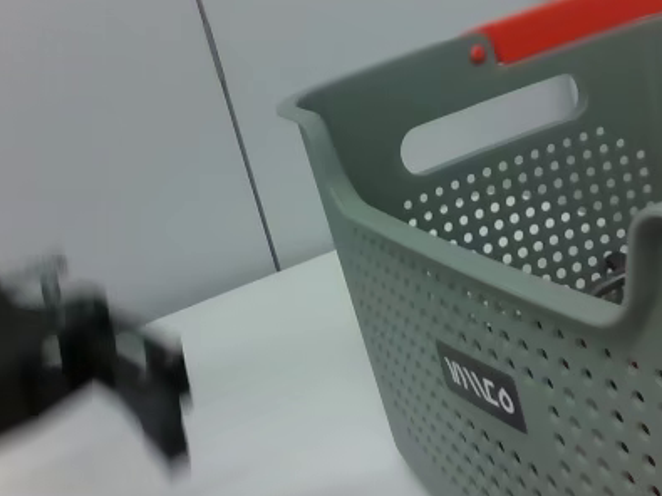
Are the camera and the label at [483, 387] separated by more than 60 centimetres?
no
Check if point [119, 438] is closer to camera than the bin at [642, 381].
no
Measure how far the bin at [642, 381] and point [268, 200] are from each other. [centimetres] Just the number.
62
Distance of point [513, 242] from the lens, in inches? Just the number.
23
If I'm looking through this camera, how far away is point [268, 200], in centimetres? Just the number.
87
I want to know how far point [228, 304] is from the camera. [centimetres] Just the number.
83
